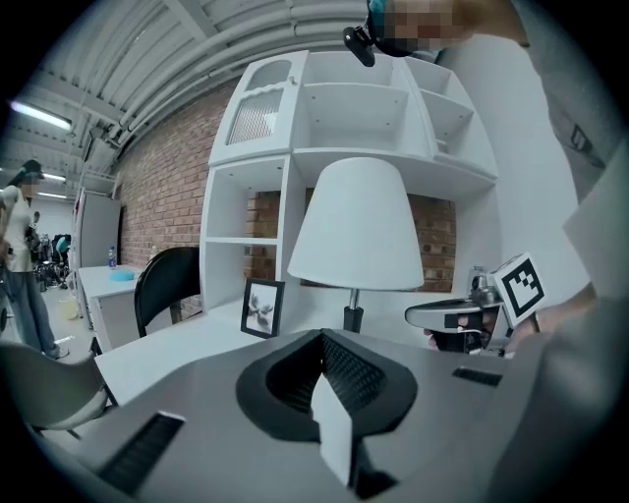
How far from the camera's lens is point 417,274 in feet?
0.499

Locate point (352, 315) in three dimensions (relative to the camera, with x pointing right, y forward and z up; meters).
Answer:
(0.060, 0.235, -0.106)

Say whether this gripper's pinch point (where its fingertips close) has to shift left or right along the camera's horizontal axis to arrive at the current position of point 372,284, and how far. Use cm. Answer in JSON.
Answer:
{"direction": "right", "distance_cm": 4.6}

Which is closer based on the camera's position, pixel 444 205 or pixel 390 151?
pixel 390 151

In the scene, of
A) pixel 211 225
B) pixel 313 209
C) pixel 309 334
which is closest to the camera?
pixel 309 334

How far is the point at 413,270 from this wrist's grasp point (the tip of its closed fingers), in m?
0.114

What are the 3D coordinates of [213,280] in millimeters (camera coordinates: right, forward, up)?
(-351, 445, -94)

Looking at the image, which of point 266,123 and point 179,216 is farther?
point 179,216

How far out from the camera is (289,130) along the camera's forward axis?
0.346m

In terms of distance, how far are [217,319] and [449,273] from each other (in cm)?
98.2

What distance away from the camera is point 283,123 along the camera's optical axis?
1.144 feet

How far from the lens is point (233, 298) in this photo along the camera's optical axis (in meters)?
0.549

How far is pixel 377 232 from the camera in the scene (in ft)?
0.500

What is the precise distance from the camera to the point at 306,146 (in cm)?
51.1

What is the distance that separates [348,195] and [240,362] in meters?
0.181

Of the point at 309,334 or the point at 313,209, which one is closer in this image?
the point at 309,334

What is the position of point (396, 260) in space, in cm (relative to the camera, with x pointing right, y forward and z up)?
(8.5, 14.6, -0.8)

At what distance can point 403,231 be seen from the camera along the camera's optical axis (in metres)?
0.158

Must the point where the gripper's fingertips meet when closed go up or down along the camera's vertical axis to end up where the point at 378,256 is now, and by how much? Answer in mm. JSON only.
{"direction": "up", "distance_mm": 49}

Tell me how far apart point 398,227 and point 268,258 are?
0.638 meters

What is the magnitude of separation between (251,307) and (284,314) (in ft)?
0.373

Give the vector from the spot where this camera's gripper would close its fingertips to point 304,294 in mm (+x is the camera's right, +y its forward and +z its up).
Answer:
(-59, 489, -117)

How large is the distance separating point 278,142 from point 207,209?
0.299m

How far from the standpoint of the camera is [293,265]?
191mm

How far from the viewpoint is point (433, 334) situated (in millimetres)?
181

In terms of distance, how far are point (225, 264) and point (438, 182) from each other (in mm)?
834

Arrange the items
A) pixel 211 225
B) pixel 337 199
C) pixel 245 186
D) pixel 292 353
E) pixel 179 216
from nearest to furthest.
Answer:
pixel 292 353, pixel 337 199, pixel 211 225, pixel 245 186, pixel 179 216
